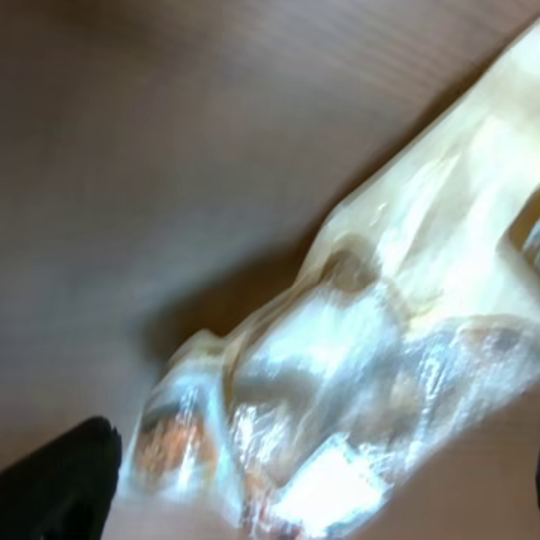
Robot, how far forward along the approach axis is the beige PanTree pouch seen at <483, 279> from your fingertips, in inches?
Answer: about 3.4 in
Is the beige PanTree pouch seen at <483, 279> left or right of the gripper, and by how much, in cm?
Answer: right 6.0 cm
